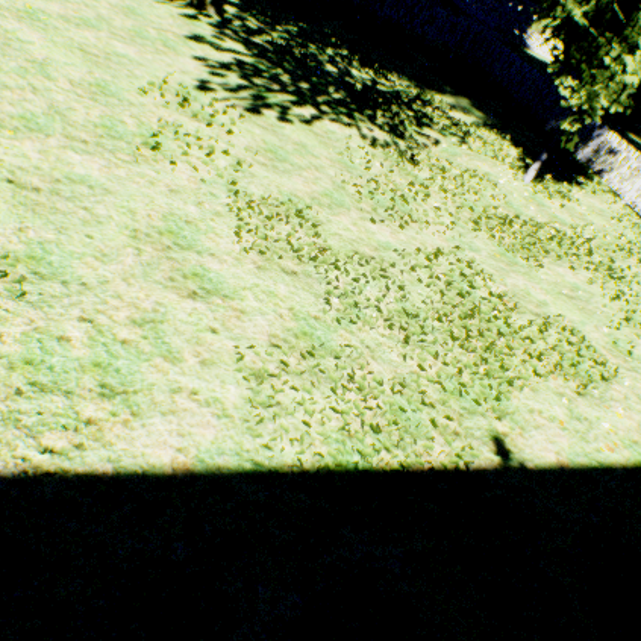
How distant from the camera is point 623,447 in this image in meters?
5.78

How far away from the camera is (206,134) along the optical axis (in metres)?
7.52

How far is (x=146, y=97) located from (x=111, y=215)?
127 inches

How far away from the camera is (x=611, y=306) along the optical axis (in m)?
8.49

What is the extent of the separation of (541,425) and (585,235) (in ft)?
23.0

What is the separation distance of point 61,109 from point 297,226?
3.42m

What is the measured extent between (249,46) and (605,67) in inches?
319

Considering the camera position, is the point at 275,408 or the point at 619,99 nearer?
the point at 275,408

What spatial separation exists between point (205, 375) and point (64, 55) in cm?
629

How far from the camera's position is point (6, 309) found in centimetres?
422

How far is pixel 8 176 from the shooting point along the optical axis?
5323 mm

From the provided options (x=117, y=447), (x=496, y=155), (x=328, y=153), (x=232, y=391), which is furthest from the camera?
(x=496, y=155)

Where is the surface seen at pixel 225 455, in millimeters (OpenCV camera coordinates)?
(-737, 1057, 3983)

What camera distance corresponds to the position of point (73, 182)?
5617 mm

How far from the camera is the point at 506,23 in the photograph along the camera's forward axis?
3522 centimetres

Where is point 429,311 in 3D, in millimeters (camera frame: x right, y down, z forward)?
(1464, -127, 6335)

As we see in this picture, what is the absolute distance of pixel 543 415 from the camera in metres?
5.67

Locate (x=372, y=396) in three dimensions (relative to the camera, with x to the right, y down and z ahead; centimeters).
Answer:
(53, 75, 487)

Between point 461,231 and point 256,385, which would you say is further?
point 461,231

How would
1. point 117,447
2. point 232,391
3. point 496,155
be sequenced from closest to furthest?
point 117,447
point 232,391
point 496,155

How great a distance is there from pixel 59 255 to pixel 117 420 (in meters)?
1.91

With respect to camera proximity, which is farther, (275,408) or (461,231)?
(461,231)

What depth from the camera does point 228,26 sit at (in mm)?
11758
